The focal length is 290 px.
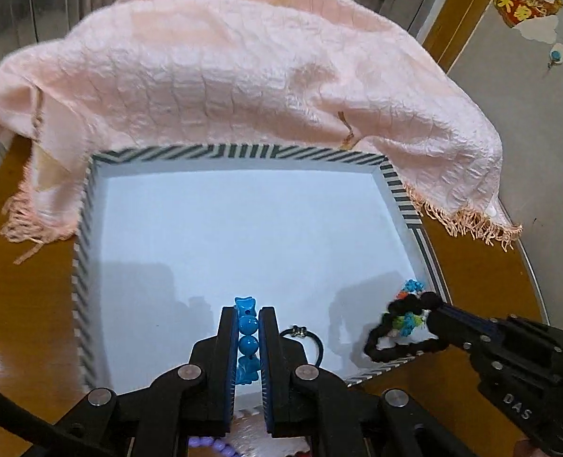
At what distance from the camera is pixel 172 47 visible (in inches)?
8.49

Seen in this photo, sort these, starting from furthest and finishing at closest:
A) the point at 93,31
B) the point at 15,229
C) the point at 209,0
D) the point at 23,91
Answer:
1. the point at 209,0
2. the point at 93,31
3. the point at 15,229
4. the point at 23,91

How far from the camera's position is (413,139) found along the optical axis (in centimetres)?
34.6

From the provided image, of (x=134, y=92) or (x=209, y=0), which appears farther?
(x=209, y=0)

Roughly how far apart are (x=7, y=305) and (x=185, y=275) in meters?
0.173

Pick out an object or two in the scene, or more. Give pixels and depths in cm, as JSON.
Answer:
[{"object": "pink fringed cloth", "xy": [250, 65], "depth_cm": 24.7}]

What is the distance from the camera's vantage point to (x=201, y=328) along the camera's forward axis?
0.209 metres

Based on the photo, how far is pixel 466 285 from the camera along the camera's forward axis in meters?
0.338

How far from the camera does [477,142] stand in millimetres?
319

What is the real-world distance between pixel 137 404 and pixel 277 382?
0.039 metres

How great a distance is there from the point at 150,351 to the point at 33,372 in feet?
0.355

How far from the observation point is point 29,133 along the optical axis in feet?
0.586

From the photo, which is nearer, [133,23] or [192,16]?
[133,23]

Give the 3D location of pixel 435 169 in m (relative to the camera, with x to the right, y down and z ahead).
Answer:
(0.222, -0.086, 0.368)

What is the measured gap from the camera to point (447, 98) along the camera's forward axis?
33.7 cm

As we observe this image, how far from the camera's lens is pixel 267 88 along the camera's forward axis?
260mm

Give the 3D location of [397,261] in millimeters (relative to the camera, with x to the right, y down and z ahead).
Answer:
(132, 36, 309)

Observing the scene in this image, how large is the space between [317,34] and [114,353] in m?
0.440
